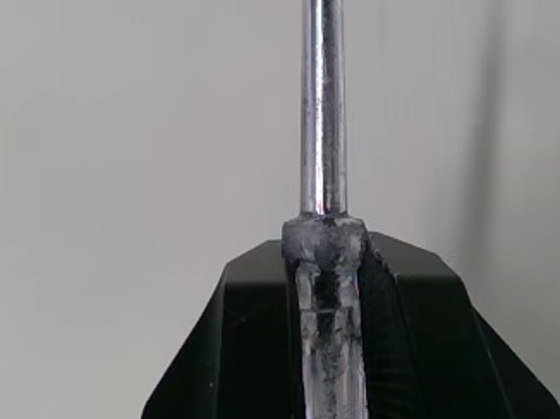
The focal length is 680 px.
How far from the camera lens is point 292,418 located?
6.2 centimetres

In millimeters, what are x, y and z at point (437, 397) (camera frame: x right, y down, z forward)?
(15, 17, 63)

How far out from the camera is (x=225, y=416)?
62 mm

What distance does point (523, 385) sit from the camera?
65 millimetres

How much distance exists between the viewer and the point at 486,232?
166 millimetres

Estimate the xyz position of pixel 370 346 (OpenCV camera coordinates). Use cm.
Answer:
(1.1, 1.7, 8.4)

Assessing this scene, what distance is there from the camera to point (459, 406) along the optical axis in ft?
0.20

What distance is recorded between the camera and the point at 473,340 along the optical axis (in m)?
0.07

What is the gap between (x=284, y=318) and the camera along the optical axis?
73mm

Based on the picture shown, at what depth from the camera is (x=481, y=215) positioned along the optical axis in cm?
16.8

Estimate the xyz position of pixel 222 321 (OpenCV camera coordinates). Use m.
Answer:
(-0.006, 0.012, 0.073)

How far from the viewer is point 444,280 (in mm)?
78

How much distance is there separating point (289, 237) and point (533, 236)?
92 mm
